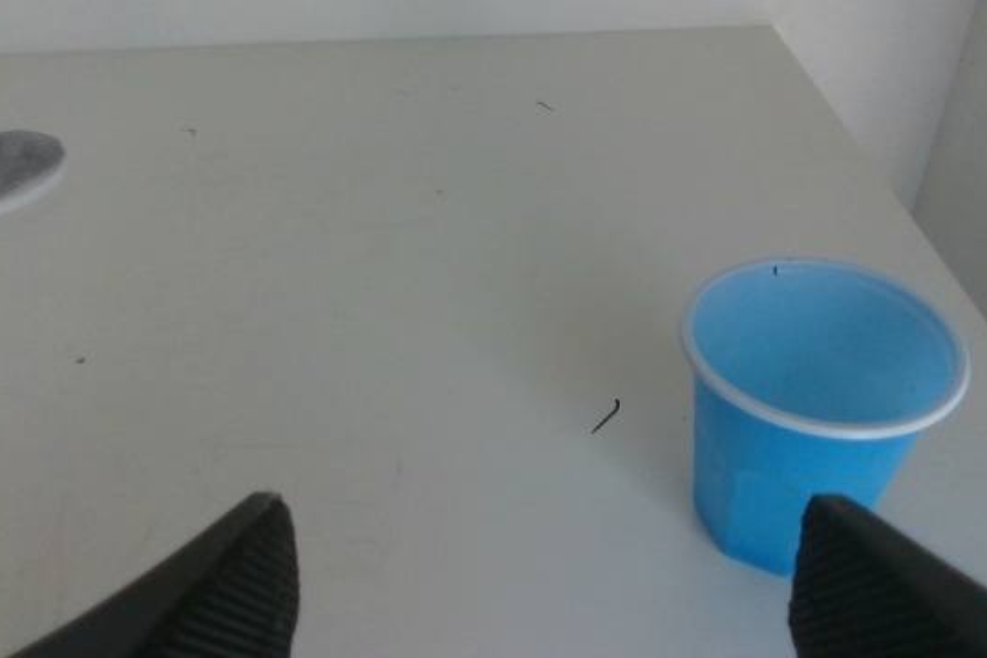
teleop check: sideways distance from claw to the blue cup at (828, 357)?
9.1 cm to the right

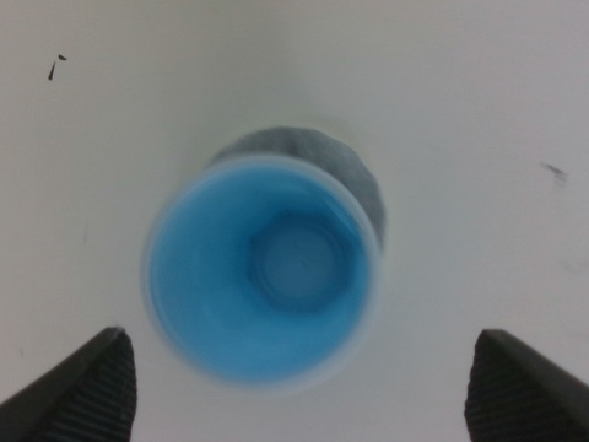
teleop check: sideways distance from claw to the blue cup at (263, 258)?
1.0 cm to the left

